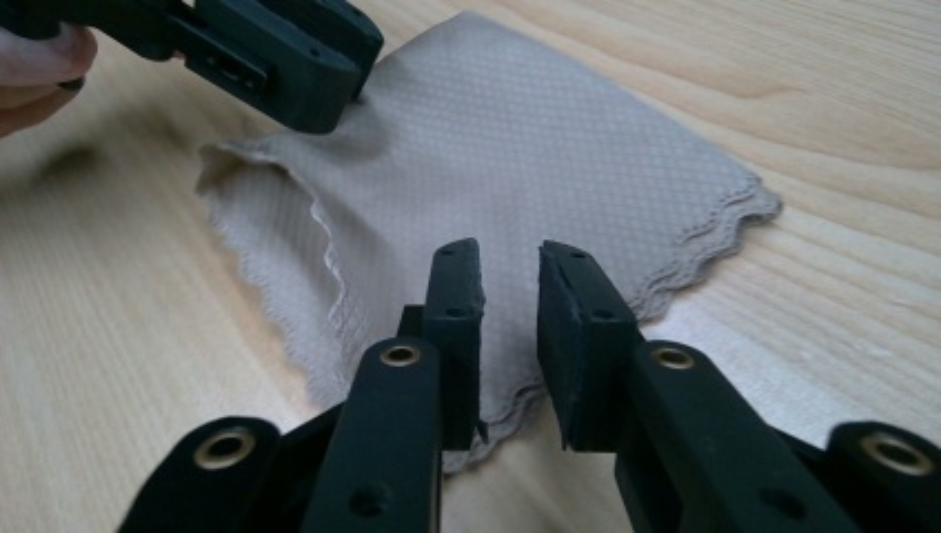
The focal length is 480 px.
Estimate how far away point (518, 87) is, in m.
0.163
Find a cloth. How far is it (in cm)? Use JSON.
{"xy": [496, 147], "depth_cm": 15.2}
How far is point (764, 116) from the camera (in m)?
0.148
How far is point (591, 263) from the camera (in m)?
0.089
